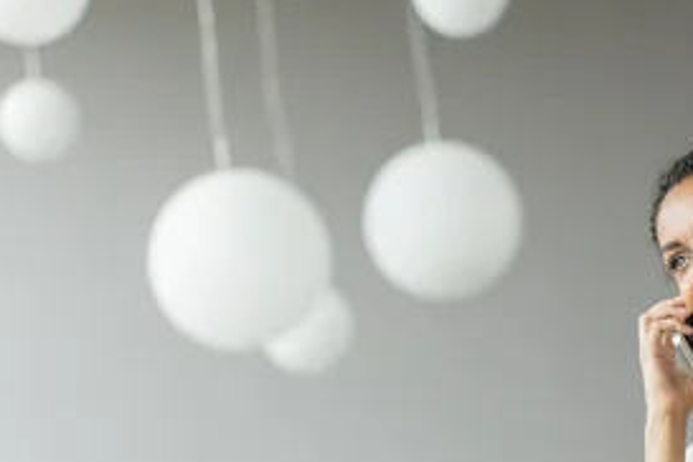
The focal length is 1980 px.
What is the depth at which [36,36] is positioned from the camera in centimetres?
345

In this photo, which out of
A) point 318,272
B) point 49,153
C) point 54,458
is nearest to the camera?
point 318,272

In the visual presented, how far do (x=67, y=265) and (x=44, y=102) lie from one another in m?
1.28

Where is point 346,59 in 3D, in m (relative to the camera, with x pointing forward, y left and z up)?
(5.96, 0.00, 0.51)

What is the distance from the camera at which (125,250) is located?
19.0 feet

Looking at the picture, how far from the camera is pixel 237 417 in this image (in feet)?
18.5

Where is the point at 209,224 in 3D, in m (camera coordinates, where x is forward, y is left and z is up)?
(2.14, 0.15, 0.01)

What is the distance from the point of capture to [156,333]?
18.7 ft

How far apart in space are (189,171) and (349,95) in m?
0.53

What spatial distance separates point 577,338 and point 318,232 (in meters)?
3.48

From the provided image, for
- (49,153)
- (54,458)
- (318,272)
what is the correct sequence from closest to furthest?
(318,272) < (49,153) < (54,458)

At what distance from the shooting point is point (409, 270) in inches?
94.9

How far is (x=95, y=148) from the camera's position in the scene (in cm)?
589

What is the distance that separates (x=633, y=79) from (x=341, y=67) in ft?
2.86

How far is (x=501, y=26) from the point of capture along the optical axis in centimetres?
598

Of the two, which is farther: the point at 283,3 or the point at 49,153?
the point at 283,3

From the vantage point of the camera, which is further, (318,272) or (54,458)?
(54,458)

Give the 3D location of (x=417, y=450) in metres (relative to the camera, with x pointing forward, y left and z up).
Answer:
(5.59, -0.20, -0.62)

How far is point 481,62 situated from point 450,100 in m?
0.15

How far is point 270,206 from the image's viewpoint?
2.17m

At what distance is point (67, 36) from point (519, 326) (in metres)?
1.61

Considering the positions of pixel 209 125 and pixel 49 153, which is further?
pixel 209 125

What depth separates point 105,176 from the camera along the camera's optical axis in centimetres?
586
